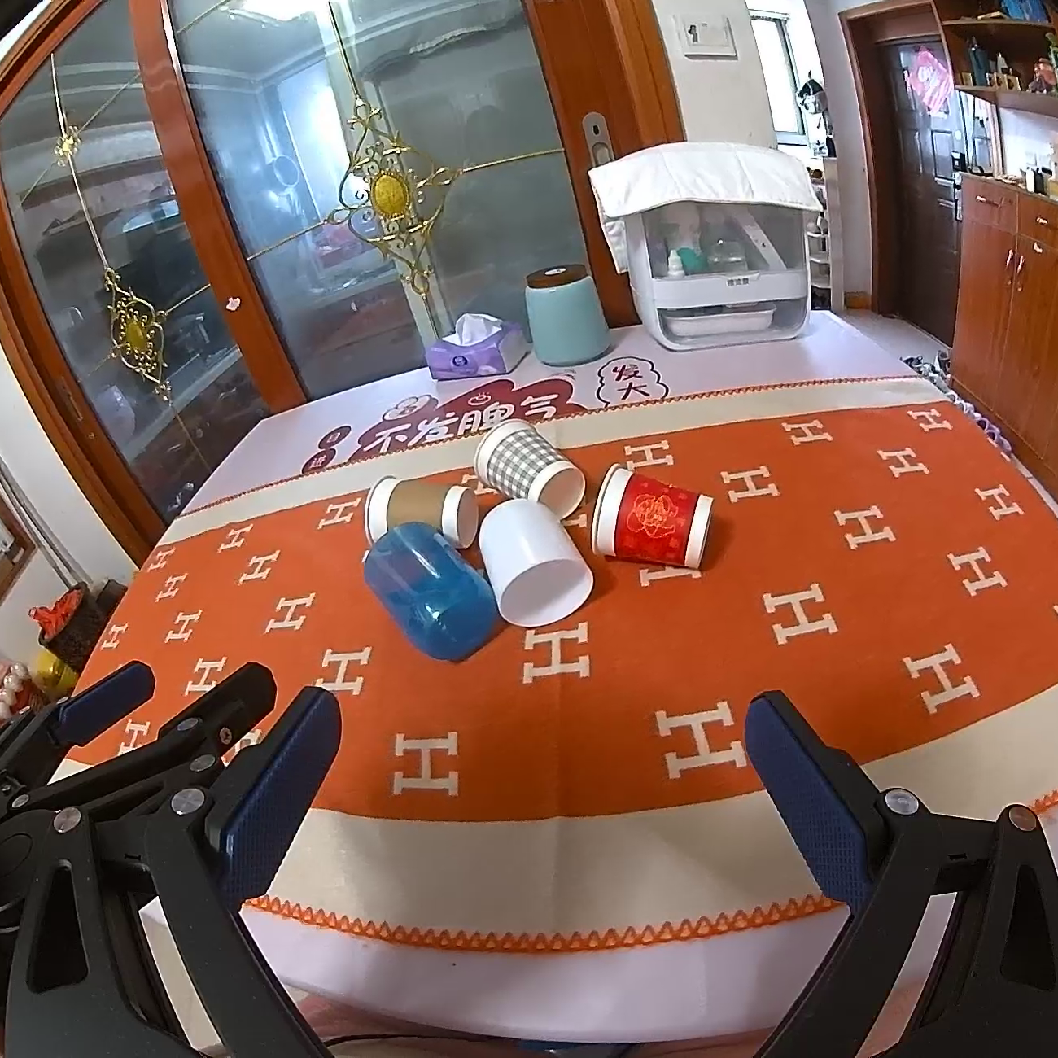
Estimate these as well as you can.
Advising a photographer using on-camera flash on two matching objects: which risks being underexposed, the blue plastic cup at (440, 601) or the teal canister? the teal canister
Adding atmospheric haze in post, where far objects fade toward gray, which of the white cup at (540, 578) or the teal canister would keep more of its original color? the white cup
